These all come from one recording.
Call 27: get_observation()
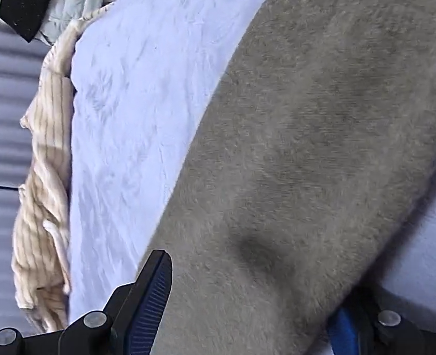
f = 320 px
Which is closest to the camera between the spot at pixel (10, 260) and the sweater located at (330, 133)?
the sweater located at (330, 133)
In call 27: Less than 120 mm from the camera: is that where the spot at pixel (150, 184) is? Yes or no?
no
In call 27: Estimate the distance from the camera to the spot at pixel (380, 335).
68 mm
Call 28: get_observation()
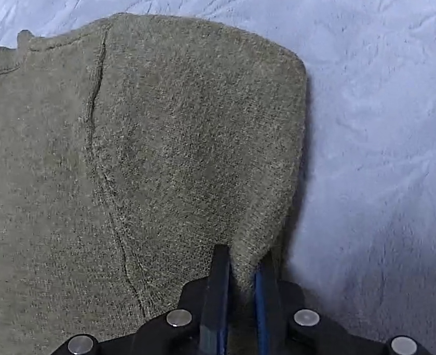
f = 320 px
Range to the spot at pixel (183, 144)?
127 mm
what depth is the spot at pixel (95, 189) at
138 mm
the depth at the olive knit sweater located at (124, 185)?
132 mm
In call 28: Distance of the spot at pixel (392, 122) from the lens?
103 mm
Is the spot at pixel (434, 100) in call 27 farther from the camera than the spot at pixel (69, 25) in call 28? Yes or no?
no
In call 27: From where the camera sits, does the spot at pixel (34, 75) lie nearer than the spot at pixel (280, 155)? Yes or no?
no
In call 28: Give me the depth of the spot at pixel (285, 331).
73 mm
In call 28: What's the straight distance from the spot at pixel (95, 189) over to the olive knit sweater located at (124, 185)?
17 mm
